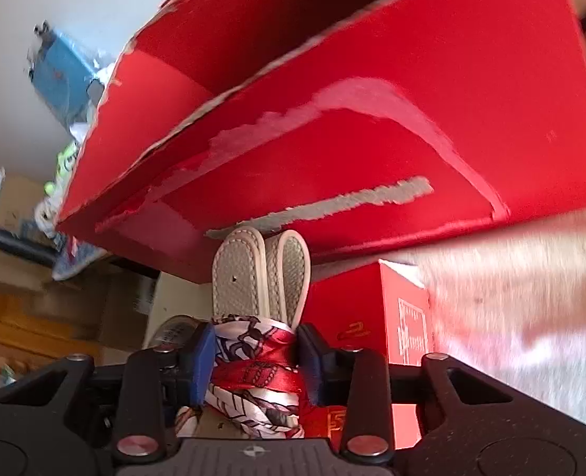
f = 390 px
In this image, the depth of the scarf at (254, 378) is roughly five inches.
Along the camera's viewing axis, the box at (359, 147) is five inches out.
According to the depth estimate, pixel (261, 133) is five inches from the camera.
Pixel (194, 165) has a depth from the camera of six inches.
